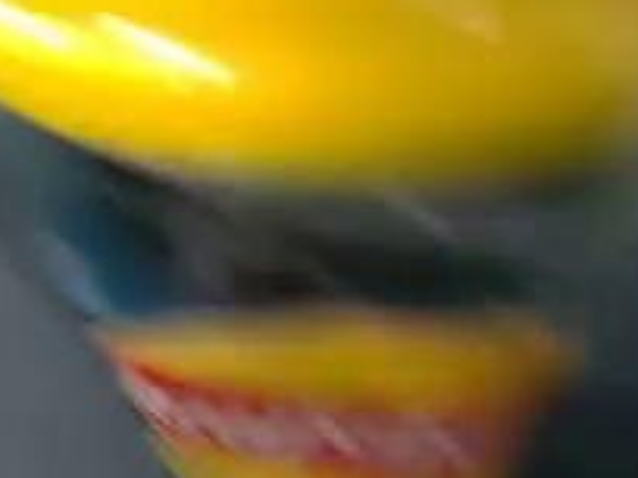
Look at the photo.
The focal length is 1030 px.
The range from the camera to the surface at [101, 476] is 251 millimeters.
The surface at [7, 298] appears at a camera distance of 278 millimeters.
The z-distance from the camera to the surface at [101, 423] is 259 millimeters.
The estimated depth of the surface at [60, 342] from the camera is 272 millimeters.
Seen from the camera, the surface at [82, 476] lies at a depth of 252 millimeters.
